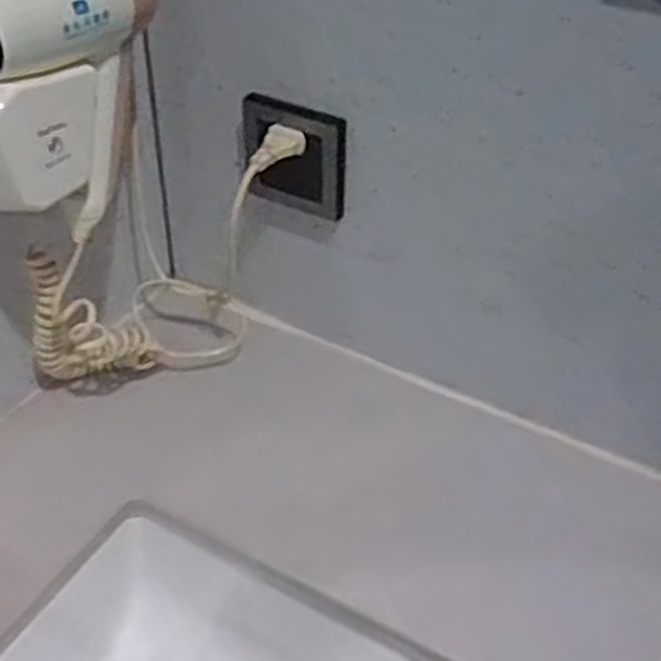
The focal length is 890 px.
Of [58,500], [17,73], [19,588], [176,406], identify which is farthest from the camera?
[176,406]

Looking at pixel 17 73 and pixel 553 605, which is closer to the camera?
pixel 17 73

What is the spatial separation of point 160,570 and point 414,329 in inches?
11.13

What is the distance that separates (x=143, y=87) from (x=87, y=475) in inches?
12.97

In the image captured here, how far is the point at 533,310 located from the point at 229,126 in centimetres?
29.6

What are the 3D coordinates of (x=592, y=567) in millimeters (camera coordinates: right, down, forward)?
(196, 177, 667)

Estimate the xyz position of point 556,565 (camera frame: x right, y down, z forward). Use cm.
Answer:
(16.9, 17.6, 66.9)

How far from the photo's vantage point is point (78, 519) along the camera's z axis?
2.229ft

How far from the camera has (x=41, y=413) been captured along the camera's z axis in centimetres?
75.4

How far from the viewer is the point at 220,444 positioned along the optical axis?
754 millimetres

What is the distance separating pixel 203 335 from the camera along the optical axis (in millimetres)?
850

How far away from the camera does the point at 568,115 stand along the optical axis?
0.577 m

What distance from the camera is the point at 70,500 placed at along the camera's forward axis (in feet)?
2.278

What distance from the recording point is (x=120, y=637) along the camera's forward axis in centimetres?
72.3

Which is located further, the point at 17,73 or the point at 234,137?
the point at 234,137

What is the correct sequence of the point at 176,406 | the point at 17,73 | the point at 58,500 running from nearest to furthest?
1. the point at 17,73
2. the point at 58,500
3. the point at 176,406

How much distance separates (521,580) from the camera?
0.670 meters

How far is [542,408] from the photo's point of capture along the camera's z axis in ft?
2.380

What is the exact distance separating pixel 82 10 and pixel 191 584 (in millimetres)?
428

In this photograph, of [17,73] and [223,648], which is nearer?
[17,73]

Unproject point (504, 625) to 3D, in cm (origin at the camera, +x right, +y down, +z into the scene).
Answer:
(12.7, 21.5, 65.5)

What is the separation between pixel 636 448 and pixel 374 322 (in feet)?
0.781

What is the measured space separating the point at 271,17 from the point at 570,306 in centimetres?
31.2
